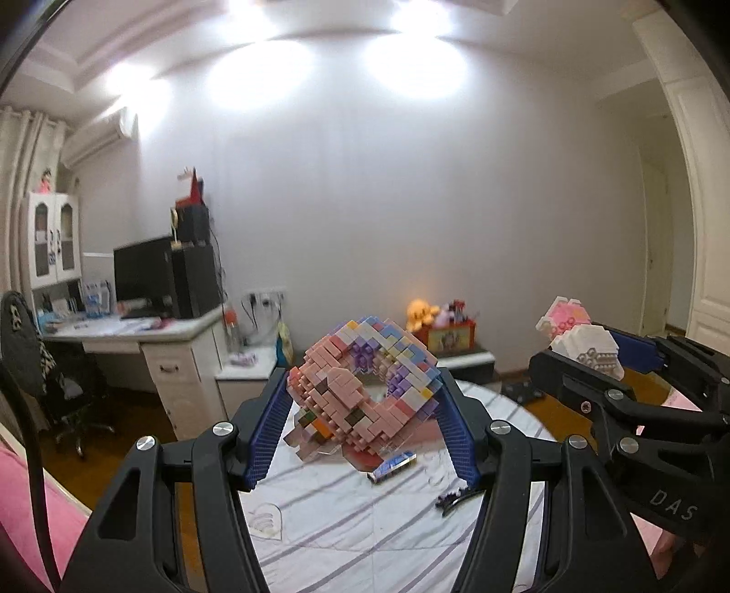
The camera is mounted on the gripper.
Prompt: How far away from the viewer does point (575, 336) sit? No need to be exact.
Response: 4in

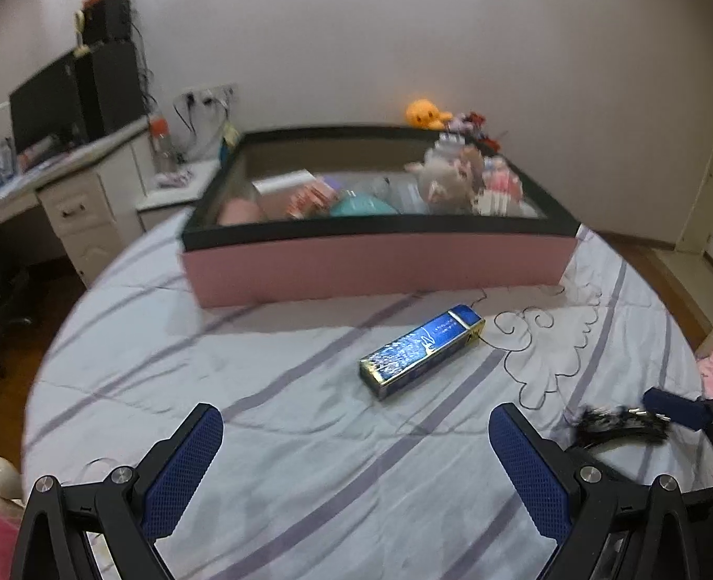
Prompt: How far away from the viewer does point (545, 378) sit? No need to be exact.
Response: 6in

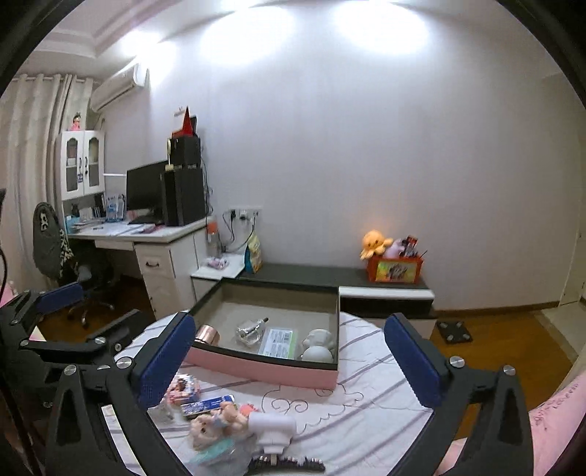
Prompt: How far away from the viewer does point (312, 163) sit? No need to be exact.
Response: 51in

